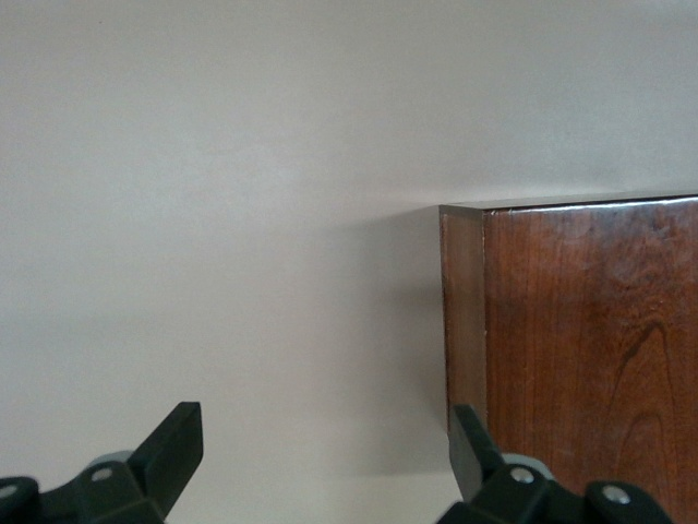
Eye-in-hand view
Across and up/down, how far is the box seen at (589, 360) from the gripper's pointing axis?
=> 232mm right, then 46mm down
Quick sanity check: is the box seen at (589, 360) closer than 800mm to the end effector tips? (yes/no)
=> yes
